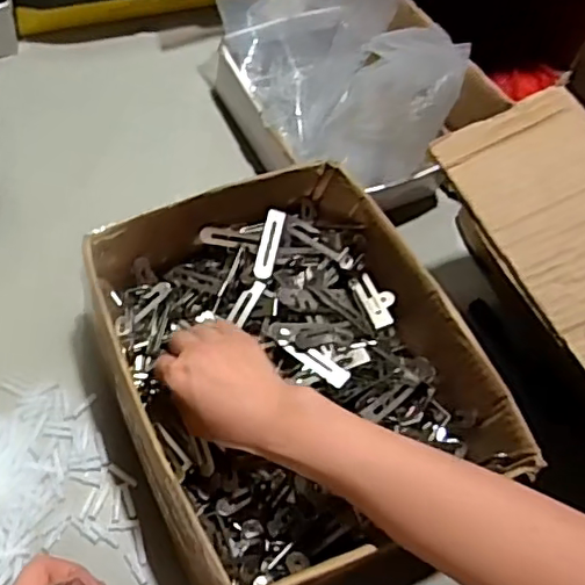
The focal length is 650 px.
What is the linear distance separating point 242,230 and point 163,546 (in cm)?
28.9

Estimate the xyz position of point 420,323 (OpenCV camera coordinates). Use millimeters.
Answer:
(98, 29, 584)

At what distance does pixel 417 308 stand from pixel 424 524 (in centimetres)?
20.9

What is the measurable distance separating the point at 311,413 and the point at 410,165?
33.4cm

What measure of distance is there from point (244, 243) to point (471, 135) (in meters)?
0.20

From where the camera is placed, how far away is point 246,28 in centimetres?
74.3

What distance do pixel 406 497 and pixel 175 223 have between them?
0.29 metres

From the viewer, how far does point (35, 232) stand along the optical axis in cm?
62.3

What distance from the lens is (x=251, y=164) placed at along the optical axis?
73.0 centimetres

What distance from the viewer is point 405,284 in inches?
23.10

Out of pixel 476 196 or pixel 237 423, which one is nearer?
pixel 237 423

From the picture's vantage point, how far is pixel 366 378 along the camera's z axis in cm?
58.6

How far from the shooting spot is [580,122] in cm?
59.1

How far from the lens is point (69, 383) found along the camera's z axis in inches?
22.17

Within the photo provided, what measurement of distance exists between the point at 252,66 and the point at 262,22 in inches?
2.09

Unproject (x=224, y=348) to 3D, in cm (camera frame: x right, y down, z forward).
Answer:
(-5.6, 4.5, 50.4)

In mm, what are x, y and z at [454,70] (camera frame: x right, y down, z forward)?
(130, -192, 641)

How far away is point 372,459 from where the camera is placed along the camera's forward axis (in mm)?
438

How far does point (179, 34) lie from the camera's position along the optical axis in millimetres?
821
